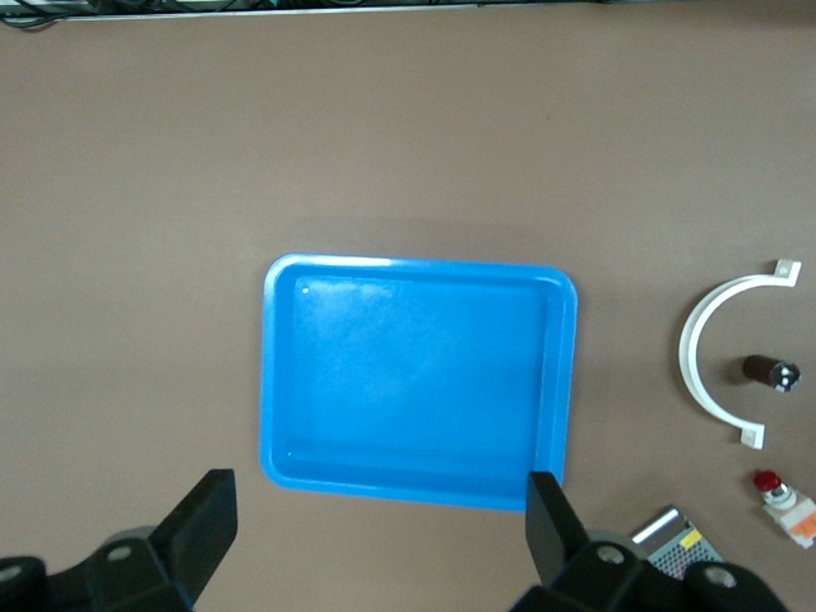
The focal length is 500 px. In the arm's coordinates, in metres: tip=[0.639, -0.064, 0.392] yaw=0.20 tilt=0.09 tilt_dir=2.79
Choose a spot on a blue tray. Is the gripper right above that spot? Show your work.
Blue tray: pixel (415, 376)
Where the gripper would land: (431, 352)
Offset right in the picture ≈ -0.019 m
Offset up in the picture ≈ -0.027 m
Picture right, in the arm's axes = (cos(yaw), sin(yaw)) = (cos(0.20), sin(0.20)) = (0.980, 0.199)
Picture up, in the arm's axes = (-sin(yaw), cos(yaw)) = (-0.199, 0.980)
Move = offset right × picture right + offset up × picture up = -0.019 × (0.980, 0.199) + (-0.027) × (-0.199, 0.980) = (-0.013, -0.030) m
Target = tip + move = (0.639, -0.064) + (-0.013, -0.030) = (0.626, -0.094) m
Length of the move = √((-0.013)² + (-0.030)²) = 0.033 m
Lined up (within 0.02 m)? 0.033 ≥ 0.02, so no
